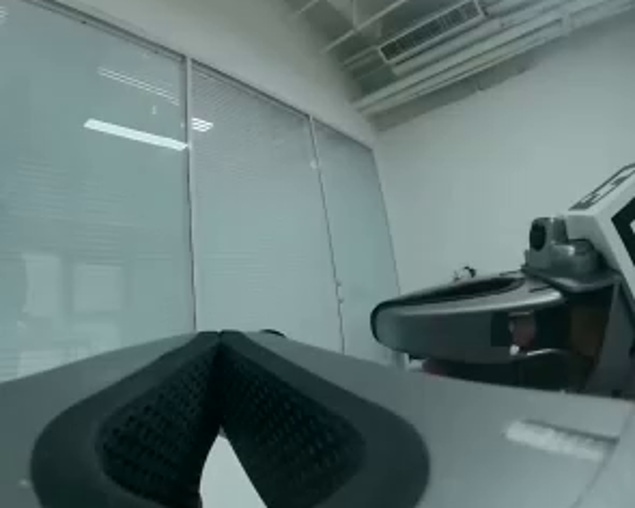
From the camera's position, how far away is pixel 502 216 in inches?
93.24

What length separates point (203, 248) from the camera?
1223mm

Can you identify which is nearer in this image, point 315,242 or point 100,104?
point 100,104

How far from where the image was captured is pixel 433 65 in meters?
2.23

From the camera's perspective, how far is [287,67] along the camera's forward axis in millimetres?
1870

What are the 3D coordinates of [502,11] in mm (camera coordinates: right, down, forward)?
(1466, -1613, 1910)

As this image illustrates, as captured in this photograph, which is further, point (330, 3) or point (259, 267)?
point (330, 3)

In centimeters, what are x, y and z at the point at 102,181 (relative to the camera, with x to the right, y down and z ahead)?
(-70.1, -21.5, 89.2)

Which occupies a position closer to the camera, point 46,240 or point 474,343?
point 474,343

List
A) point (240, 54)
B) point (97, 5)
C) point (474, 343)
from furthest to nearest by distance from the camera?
point (240, 54) > point (97, 5) > point (474, 343)

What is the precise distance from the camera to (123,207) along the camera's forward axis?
0.95 m

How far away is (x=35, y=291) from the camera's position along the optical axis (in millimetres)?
706

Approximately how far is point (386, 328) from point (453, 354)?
43 mm

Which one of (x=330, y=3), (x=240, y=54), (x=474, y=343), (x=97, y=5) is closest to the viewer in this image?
(x=474, y=343)

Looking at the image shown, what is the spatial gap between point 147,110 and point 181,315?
2.641 feet

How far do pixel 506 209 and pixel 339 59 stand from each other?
1812 millimetres

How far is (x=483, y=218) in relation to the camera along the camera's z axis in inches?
95.74

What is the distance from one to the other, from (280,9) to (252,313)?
2104 millimetres

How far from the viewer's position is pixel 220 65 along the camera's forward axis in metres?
1.39

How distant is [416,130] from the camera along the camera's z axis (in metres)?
2.66

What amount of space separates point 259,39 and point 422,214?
1.79 metres

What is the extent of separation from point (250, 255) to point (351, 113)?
167.8 centimetres

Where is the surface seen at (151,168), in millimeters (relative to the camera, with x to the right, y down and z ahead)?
(-604, -300, 1057)
